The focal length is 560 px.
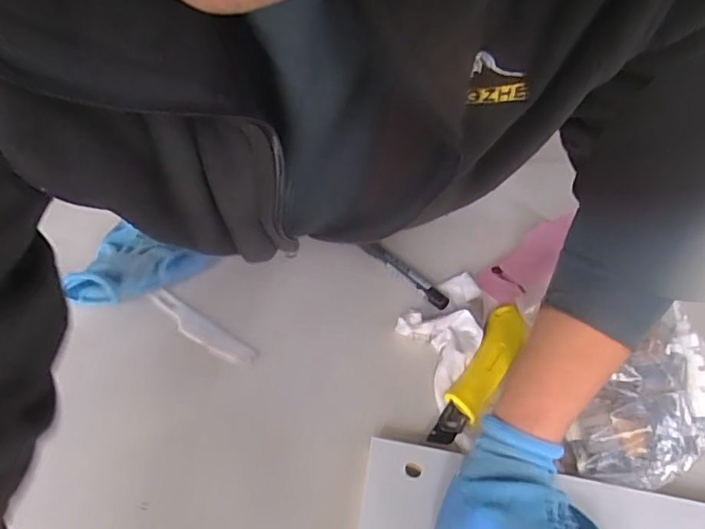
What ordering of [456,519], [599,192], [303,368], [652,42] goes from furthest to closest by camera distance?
1. [303,368]
2. [599,192]
3. [456,519]
4. [652,42]

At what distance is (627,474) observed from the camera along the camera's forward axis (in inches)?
15.70

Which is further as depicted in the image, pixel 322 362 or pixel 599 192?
pixel 322 362

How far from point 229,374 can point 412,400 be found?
152 millimetres

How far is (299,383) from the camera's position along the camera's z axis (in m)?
0.462

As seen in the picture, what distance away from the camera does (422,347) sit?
49.5 cm

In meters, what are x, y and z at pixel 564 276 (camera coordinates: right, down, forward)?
(0.143, 0.008, 0.377)

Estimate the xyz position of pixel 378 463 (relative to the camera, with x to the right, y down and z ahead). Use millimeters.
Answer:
(18, 141, 395)

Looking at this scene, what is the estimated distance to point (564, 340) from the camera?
356 mm

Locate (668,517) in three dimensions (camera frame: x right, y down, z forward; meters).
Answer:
(0.222, 0.178, 0.393)

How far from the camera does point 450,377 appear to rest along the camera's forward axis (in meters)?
0.458

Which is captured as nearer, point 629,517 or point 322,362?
point 629,517

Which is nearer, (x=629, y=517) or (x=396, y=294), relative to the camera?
(x=629, y=517)

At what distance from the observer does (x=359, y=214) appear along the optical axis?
302 mm

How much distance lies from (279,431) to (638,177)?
30.7 centimetres

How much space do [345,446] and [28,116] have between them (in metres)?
0.326

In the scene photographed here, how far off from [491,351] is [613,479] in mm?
129

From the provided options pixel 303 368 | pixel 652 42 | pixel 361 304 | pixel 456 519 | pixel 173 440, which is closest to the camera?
pixel 652 42

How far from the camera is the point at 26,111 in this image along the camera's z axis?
169mm

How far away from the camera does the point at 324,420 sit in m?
0.439

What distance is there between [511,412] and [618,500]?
115 millimetres

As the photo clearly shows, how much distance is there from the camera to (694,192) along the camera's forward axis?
0.330 m

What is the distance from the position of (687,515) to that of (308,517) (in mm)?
267
